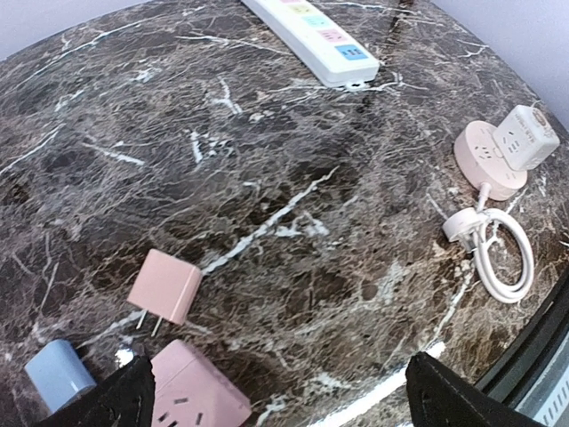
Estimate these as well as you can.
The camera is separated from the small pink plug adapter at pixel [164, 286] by 0.194 m.
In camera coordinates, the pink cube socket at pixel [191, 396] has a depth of 0.137 m.
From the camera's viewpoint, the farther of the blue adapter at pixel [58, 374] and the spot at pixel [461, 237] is the spot at pixel [461, 237].
